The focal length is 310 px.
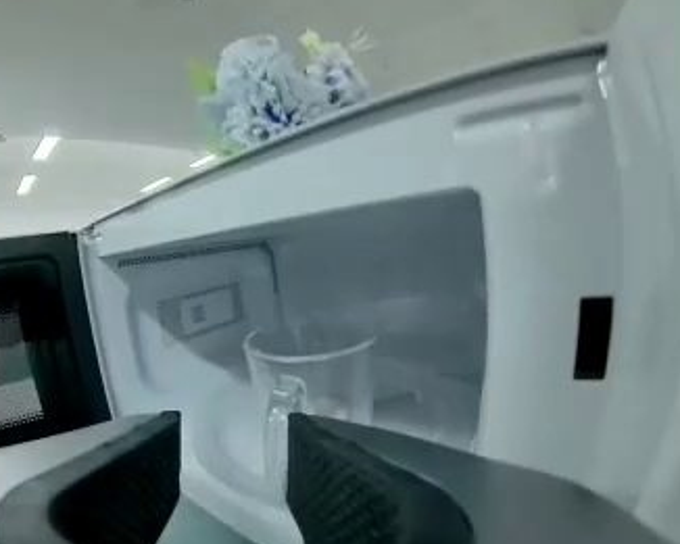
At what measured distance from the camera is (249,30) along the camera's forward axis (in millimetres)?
2682

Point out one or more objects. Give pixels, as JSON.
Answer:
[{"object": "handle", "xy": [278, 424]}, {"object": "white microwave oven", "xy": [678, 205]}]

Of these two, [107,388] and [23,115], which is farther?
[23,115]

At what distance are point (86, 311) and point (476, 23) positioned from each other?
483.8 cm

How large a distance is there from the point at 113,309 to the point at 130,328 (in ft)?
0.092

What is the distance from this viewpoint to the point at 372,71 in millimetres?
3977

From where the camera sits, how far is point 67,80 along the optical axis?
64.03 inches

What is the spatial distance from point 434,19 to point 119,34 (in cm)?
344.9

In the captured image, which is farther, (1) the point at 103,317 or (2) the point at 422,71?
(2) the point at 422,71

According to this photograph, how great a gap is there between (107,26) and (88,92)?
63.5cm

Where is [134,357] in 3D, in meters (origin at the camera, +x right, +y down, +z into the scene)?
(-0.202, 0.092, 0.268)

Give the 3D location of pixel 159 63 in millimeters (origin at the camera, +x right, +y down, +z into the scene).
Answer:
(-1567, -1993, 2251)

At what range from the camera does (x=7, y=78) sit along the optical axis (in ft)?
3.964

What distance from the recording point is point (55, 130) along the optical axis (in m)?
1.675

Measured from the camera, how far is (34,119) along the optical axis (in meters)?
1.503

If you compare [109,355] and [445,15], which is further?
[445,15]

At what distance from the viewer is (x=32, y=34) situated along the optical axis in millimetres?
1238

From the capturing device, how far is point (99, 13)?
160.5cm
